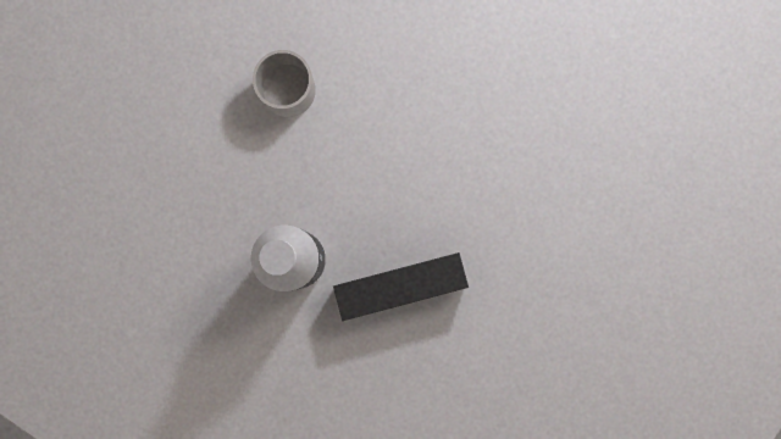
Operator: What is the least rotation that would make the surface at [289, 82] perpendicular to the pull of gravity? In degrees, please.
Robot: 0
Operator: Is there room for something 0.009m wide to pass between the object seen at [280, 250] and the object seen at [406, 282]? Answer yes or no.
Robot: Yes
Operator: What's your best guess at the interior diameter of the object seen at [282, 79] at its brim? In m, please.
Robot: 0.052
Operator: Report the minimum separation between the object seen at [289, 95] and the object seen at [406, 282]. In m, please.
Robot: 0.178
